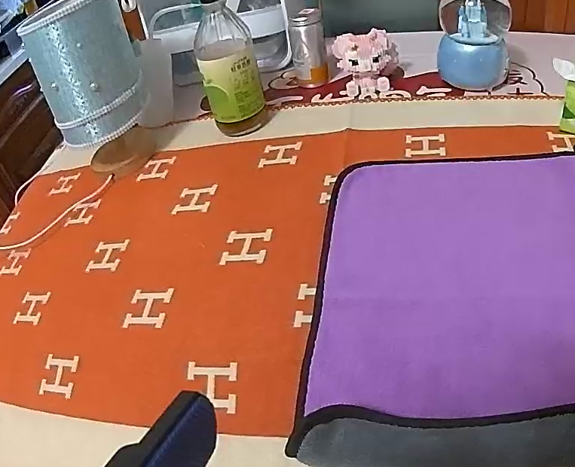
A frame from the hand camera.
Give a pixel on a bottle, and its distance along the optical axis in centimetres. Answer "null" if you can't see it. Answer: x=231, y=69, 54.4 cm
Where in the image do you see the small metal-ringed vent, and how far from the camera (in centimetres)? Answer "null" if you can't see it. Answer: null
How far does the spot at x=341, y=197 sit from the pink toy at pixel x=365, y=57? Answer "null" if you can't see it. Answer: 24.3 cm.
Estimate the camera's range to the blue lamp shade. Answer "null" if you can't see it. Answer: 49.9 cm.
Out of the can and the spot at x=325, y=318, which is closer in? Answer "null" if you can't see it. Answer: The spot at x=325, y=318.
